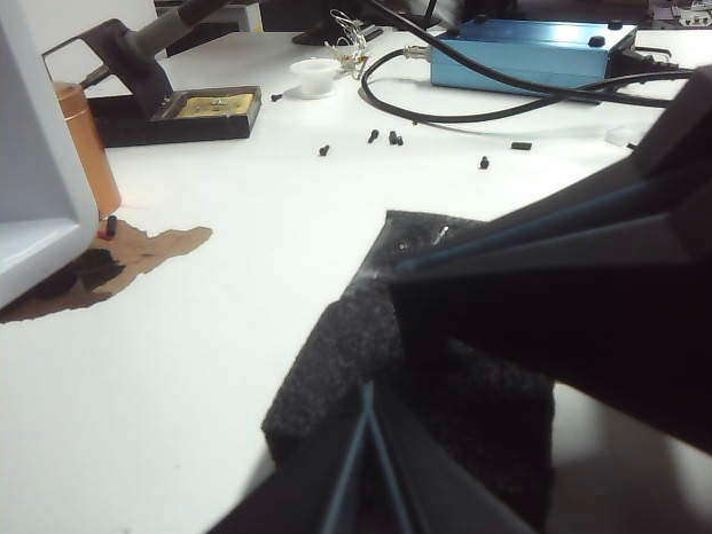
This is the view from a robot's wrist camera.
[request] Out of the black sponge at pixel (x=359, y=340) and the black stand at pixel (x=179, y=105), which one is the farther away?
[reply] the black stand
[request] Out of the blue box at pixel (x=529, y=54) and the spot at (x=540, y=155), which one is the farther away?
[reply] the blue box at pixel (x=529, y=54)
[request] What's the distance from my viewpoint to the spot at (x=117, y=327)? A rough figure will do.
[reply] 22 cm
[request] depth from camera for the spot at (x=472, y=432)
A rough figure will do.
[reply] 11 cm
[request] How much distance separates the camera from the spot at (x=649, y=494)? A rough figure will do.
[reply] 14 cm
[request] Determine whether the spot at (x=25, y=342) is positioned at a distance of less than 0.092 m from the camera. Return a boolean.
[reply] false
